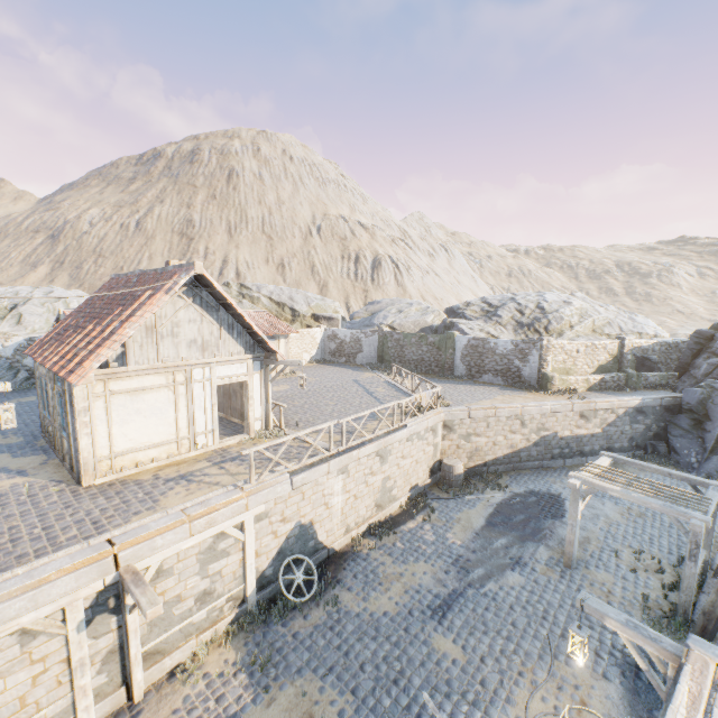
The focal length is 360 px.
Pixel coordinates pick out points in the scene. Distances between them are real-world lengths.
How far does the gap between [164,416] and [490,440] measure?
14460mm

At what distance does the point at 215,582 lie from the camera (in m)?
8.84

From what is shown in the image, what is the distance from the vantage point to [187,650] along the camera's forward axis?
8.34 metres

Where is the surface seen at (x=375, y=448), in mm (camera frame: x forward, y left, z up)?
(13062, -592, -3245)

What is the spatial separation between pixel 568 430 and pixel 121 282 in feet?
71.4

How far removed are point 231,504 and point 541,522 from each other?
1172 cm

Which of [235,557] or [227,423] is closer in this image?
[235,557]

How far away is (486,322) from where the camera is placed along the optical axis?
3064 centimetres

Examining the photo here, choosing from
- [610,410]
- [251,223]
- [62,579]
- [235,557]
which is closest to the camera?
[62,579]

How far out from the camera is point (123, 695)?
7375mm

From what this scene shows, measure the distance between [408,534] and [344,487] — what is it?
318 centimetres

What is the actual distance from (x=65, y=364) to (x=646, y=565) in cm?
1858

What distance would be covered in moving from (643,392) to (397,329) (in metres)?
17.2

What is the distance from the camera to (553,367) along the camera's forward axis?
22.2 metres

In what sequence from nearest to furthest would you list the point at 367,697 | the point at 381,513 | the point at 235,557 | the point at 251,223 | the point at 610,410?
the point at 367,697, the point at 235,557, the point at 381,513, the point at 610,410, the point at 251,223

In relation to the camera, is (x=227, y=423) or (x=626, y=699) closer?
(x=626, y=699)

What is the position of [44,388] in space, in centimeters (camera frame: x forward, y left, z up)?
(1191, 1044, -99)

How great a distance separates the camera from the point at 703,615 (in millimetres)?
8727

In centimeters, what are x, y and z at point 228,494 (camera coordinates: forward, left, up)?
(906, 330, -341)

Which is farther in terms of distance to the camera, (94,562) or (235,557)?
(235,557)

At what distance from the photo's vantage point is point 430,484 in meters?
16.6

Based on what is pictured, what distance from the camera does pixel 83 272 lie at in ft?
173

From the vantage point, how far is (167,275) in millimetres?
10953
